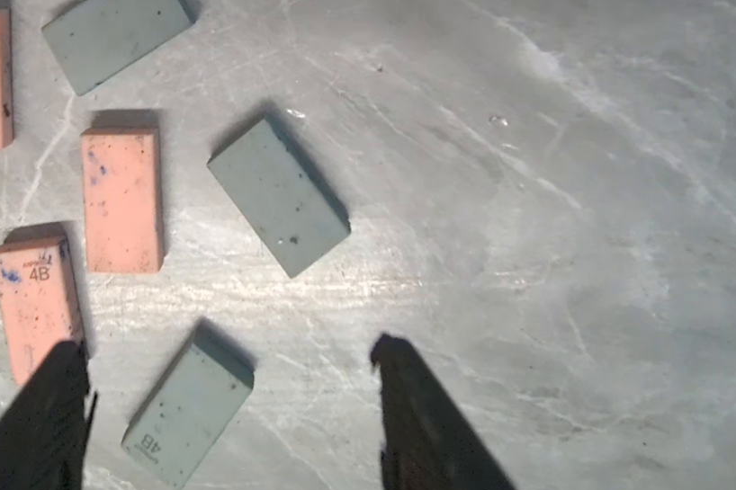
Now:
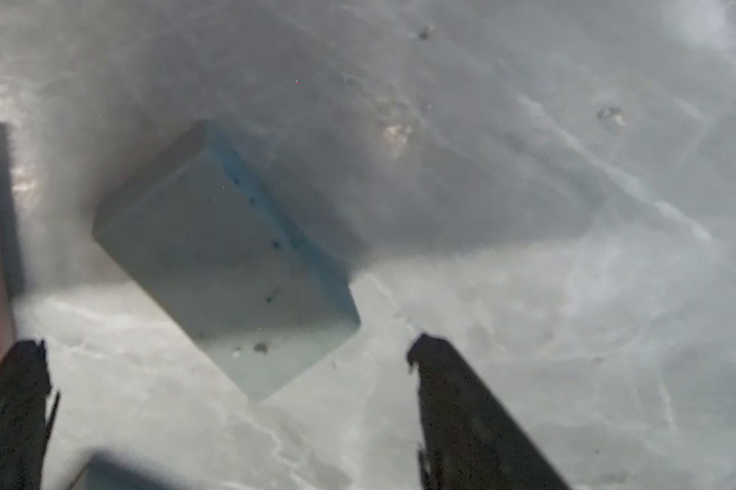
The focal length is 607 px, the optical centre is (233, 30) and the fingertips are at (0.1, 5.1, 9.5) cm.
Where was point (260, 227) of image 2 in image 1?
[292, 167]
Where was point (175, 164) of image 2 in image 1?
[248, 130]
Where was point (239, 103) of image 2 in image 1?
[283, 104]
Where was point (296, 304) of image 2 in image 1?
[312, 214]
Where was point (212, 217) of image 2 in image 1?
[267, 158]
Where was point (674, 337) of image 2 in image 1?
[570, 279]
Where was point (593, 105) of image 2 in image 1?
[485, 113]
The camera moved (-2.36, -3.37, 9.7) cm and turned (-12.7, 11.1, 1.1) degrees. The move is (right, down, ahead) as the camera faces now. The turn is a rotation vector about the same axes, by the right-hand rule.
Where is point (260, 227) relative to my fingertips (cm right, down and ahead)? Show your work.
Same point in image 1: (292, 167)
Lens distortion: small
Corrected for the turn = (292, 167) rotated by (12.7, -11.1, -1.1) degrees = (175, 30)
Disparity in y = 30 - 227 = -197 px
Pixels from centre = 30 - 30 = 0 px
Depth = (focal length × move down - pixels from centre × move ahead) / disparity = (607 × (-3.37) - 0 × 9.7) / (-197) = (-2045.59 - 0) / (-197) = -2045.59 / (-197) = 10.4 cm
Right of the camera ≈ 0.5 cm
Down from the camera ≈ 3.2 cm
From the fingertips = (right, down, depth) - fingertips = (0.5, 3.2, 10.4) - (0.1, 5.1, 9.5) = (0.4, -1.9, 0.9) cm
Between the fingers? no
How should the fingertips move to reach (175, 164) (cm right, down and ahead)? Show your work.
Same point in image 1: (248, 130)
Lens distortion: small
Corrected for the turn = (248, 130) rotated by (12.7, -11.1, -1.1) degrees = (130, -5)
Disparity in y = -5 - 164 = -169 px
Pixels from centre = -5 - 30 = -35 px
Depth = (focal length × move down - pixels from centre × move ahead) / disparity = (607 × (-3.37) - (-35) × 9.7) / (-169) = (-2045.59 - (-339.5)) / (-169) = -1706.09 / (-169) = 10.1 cm
Right of the camera = (x - centre x) × depth / focal length = (175 - 233) × 10.1 / 607 = -1.0 cm
Down from the camera = (y - centre y) × depth / focal length = (164 - 30) × 10.1 / 607 = 2.2 cm
From the fingertips = (right, down, depth) - fingertips = (-1.0, 2.2, 10.1) - (0.1, 5.1, 9.5) = (-1.1, -2.9, 0.6) cm
Between the fingers? no
